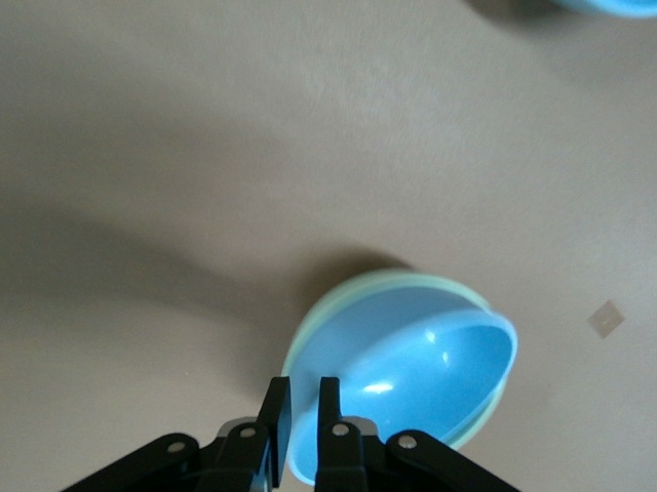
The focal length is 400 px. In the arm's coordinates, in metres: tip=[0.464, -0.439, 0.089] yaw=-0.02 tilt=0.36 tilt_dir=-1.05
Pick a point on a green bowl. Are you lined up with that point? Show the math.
Green bowl: at (309, 343)
Spot straight below the gripper: (304, 391)
Error right in the image ≈ 0.007 m
Error up in the image ≈ 0.001 m
Image right, in the arm's axes = (cos(yaw), sin(yaw)) = (cos(-0.02), sin(-0.02)) = (1.000, -0.020)
Image up, in the arm's axes = (-sin(yaw), cos(yaw)) = (0.020, 1.000)
Move = error right × image right + error up × image up = 0.007 × (1.000, -0.020) + 0.001 × (0.020, 1.000) = (0.007, 0.001) m
Goal = tip + move = (0.464, -0.439) + (0.007, 0.001) = (0.471, -0.438) m
Distance to move = √(0.007² + 0.001²) = 0.007 m
Lined up (within 0.02 m)? 0.007 < 0.02, so yes
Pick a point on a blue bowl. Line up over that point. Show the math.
Blue bowl: at (411, 374)
Spot straight below the gripper: (304, 391)
Error right in the image ≈ 0.074 m
Error up in the image ≈ -0.052 m, after correcting for the viewing angle (in raw pixels, the point is above the landing spot)
Image right, in the arm's axes = (cos(yaw), sin(yaw)) = (cos(-0.02), sin(-0.02)) = (1.000, -0.020)
Image up, in the arm's axes = (-sin(yaw), cos(yaw)) = (0.020, 1.000)
Move = error right × image right + error up × image up = 0.074 × (1.000, -0.020) + (-0.052) × (0.020, 1.000) = (0.073, -0.053) m
Goal = tip + move = (0.464, -0.439) + (0.073, -0.053) = (0.537, -0.492) m
Distance to move = √(0.073² + (-0.053)²) = 0.090 m
Lined up to begin with (within 0.02 m)? 0.090 ≥ 0.02, so no
